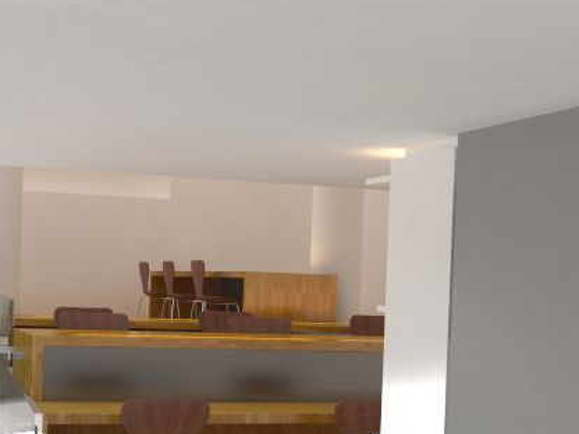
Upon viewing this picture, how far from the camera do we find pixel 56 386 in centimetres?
585

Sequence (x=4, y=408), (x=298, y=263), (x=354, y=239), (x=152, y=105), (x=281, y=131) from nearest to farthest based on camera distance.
(x=152, y=105), (x=281, y=131), (x=4, y=408), (x=354, y=239), (x=298, y=263)

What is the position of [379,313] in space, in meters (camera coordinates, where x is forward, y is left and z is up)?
(13.29, -0.97, -1.05)

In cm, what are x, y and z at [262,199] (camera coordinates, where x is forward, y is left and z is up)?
(1343, 30, 18)

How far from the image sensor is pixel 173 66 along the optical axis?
2040mm

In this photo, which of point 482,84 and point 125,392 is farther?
point 125,392

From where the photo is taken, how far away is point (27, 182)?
12804 millimetres

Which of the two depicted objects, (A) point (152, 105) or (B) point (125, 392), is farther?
(B) point (125, 392)

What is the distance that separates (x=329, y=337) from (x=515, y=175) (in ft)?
14.5

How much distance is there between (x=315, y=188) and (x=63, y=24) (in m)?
8.68

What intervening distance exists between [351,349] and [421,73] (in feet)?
14.5

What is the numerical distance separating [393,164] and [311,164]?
54cm

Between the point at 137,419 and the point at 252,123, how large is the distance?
8.96 feet

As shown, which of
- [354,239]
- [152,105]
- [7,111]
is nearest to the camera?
[152,105]

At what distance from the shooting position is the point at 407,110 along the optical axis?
2453mm

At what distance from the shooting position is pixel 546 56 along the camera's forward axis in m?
1.85

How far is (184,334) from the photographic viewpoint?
21.4 feet

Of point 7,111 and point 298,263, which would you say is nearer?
point 7,111

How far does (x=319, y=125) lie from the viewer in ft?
8.95

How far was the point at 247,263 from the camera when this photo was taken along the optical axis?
13341mm

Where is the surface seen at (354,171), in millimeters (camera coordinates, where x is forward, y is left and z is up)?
(3767, -196, 136)

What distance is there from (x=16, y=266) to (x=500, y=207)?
28.3ft

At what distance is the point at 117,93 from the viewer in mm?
2362
